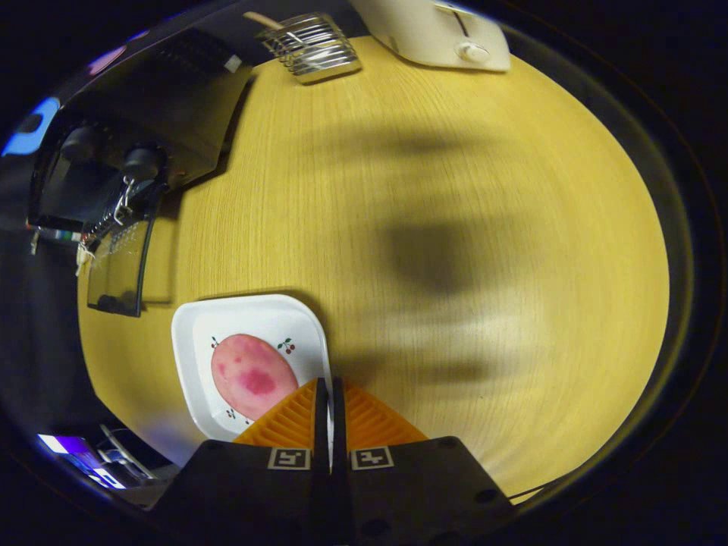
Relative to the camera, pixel [496, 406] sits at a depth of 0.126 meters.
From where the picture was taken, pixel [278, 155] is about 0.163 meters away.
The depth of pixel [302, 167] is 0.156 meters.
Measured from the camera, pixel [327, 205] is 0.149 meters away.
The picture puts pixel [405, 115] at a depth of 0.140 meters.
Along the camera's viewing axis, pixel [309, 337] is 0.150 meters out.
